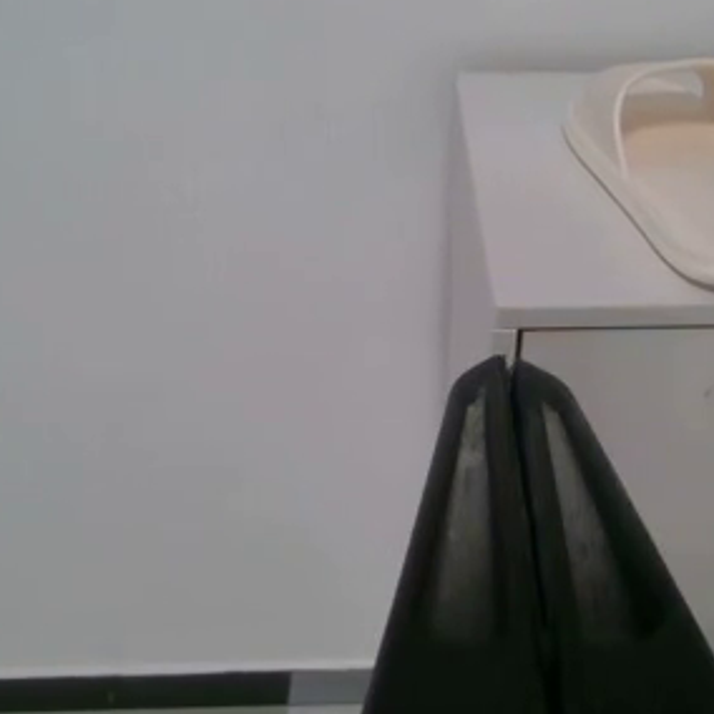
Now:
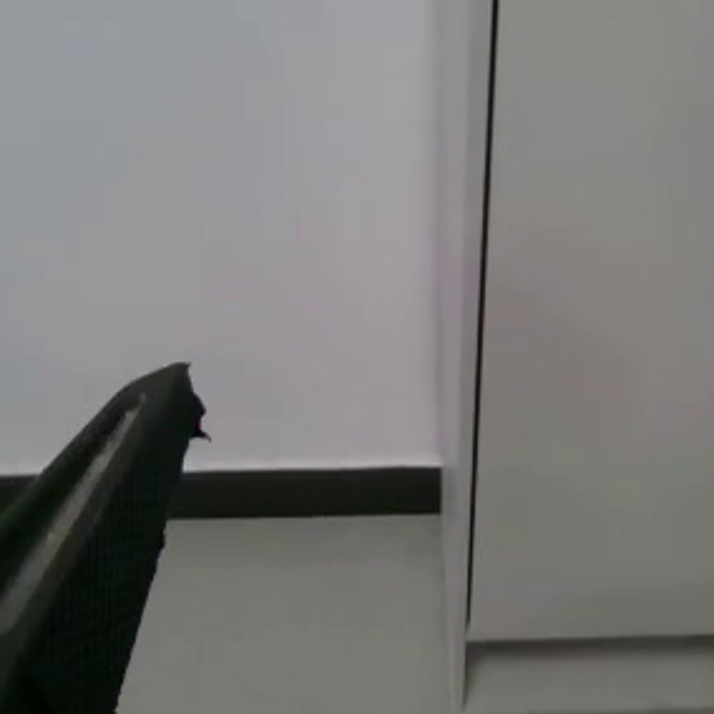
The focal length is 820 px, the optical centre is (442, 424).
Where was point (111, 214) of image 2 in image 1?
[138, 487]
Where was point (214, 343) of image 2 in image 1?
[231, 578]
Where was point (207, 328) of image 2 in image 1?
[225, 568]
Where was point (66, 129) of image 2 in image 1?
[98, 427]
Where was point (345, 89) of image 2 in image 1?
[359, 396]
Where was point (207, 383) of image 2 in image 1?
[223, 607]
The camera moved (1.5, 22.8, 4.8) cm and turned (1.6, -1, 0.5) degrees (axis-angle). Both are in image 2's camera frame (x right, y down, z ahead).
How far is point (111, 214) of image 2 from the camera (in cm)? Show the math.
Same point in image 1: (138, 487)
Lens distortion: small
Without the rotation = (138, 487) rotated by (-1.6, 1, -0.5) degrees = (154, 512)
Shift in y = 512 - 214 = 298 px
Pixels from centre = 512 - 424 = 88 px
Depth = (focal length × move down - pixels from centre × move ahead) / shift = (820 × 22.8 - 88 × 4.8) / 298 = (18696 - 422.4) / 298 = 18273.6 / 298 = 61.3 cm
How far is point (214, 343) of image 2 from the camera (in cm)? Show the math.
Same point in image 1: (231, 578)
Lens distortion: small
Without the rotation = (231, 578) rotated by (-1.6, 1, -0.5) degrees = (246, 603)
Shift in y = 603 - 343 = 260 px
Pixels from centre = 603 - 424 = 179 px
Depth = (focal length × move down - pixels from centre × move ahead) / shift = (820 × 22.8 - 179 × 4.8) / 260 = (18696 - 859.2) / 260 = 17836.8 / 260 = 68.6 cm
